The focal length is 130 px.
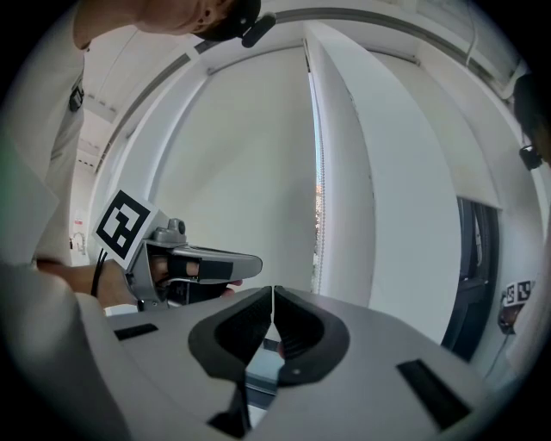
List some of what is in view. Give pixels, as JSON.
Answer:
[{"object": "fine beaded chain", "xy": [315, 198]}]

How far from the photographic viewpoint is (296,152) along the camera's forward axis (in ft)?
0.971

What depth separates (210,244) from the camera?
12.32 inches

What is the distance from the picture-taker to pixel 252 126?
35.0cm

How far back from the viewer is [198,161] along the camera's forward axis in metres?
0.381

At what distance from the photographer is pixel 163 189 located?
1.348 feet

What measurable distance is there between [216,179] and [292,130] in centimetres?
25.3

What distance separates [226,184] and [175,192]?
22.9 cm

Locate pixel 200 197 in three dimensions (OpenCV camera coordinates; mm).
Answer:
(-225, -72, 348)

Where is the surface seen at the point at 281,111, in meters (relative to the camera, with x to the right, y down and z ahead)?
(0.017, -0.345, 0.334)

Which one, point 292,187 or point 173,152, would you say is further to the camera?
point 173,152

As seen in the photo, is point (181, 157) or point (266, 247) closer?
point (266, 247)

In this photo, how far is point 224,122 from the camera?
390mm

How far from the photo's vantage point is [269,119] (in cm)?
33.9

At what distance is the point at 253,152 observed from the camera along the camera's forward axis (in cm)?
32.8

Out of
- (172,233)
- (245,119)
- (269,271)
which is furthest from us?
(245,119)

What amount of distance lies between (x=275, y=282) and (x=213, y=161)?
1.256 ft

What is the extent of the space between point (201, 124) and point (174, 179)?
0.262m
